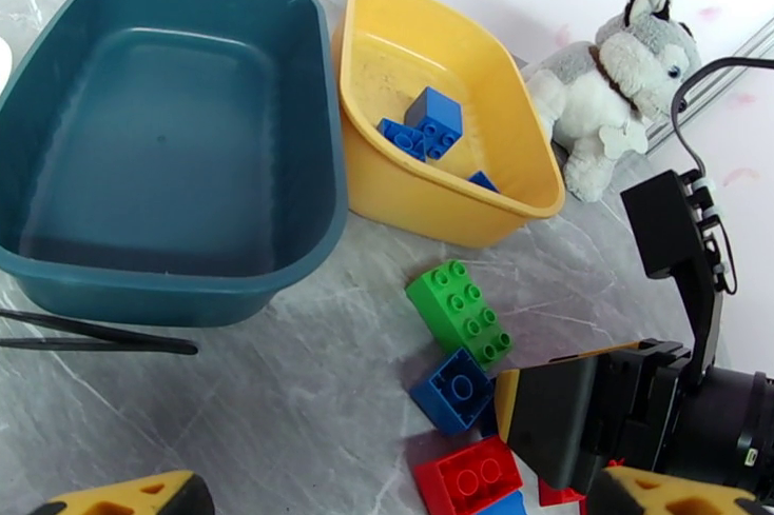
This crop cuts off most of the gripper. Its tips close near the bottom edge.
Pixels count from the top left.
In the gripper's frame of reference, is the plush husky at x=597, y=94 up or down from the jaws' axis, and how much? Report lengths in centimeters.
Move 7.7 cm up.
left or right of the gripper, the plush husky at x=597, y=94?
Should be right.
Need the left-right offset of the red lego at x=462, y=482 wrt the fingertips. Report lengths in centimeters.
It comes to 2.7 cm to the right.
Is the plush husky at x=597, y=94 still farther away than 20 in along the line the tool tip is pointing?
no
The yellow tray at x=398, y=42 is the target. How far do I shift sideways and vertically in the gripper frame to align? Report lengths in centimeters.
It's 0.5 cm to the left and 11.3 cm up in the gripper's frame.
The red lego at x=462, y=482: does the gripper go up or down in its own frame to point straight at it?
To aim directly at the red lego at x=462, y=482, the end effector must shift, in its own frame, down.
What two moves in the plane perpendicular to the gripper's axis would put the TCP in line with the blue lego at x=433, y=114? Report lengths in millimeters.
The alignment correction needed for the blue lego at x=433, y=114 in the tool frame is 20 mm to the right and 54 mm up.
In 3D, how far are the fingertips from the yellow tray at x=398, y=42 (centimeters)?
Something like 39.3 cm.
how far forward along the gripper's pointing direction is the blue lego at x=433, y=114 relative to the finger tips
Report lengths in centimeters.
25.5 cm or so.
